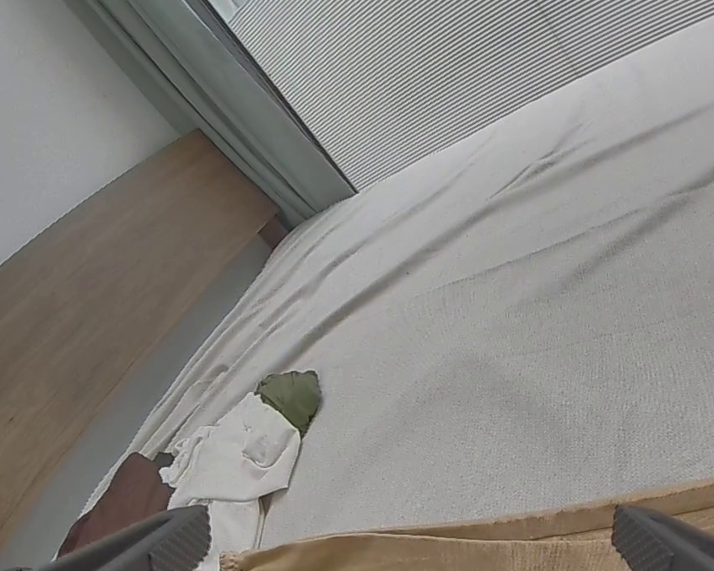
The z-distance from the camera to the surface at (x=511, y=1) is 91.3 cm.
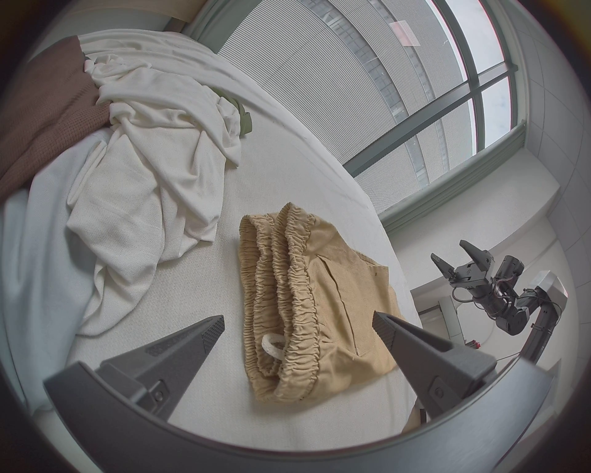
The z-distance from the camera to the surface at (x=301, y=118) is 97.5 cm.
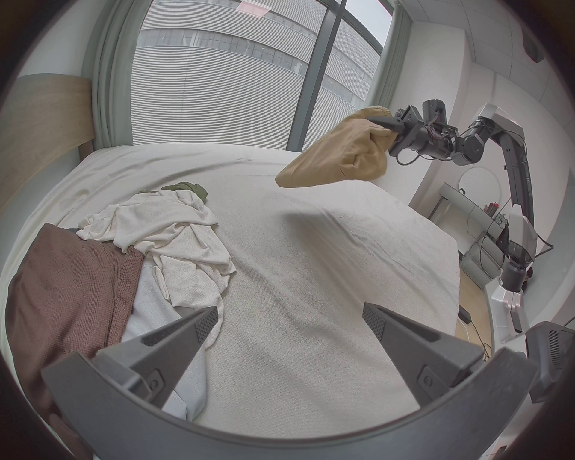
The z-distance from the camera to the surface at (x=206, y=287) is 17.4 cm.
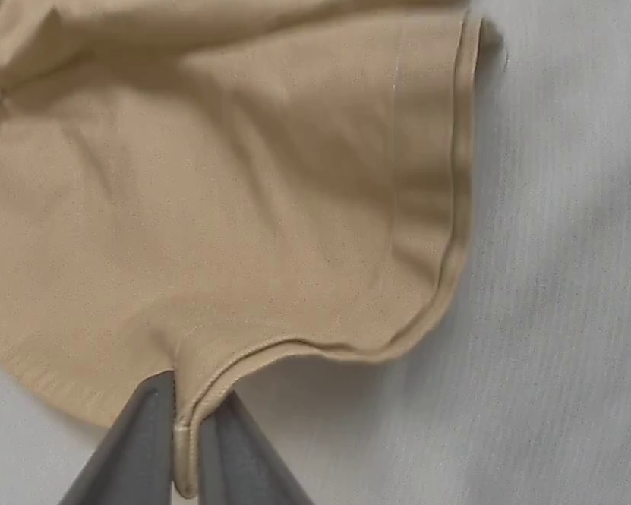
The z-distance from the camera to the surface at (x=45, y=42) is 20.7 cm.
